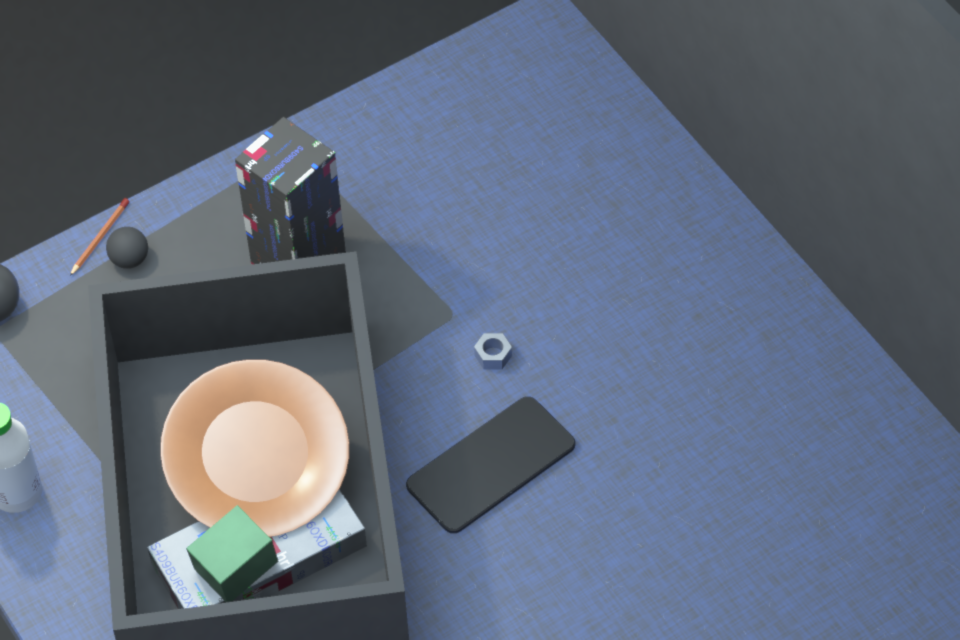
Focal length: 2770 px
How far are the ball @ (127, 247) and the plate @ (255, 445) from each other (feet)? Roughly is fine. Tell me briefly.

Looks like 1 ft.

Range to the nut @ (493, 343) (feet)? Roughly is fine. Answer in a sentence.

It's roughly 9 ft from the lens.

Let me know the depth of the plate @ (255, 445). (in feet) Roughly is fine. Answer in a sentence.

The plate @ (255, 445) sits about 9 ft away.

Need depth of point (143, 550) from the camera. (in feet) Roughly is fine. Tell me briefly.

About 9 ft.

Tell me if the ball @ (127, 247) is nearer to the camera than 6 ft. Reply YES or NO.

NO.

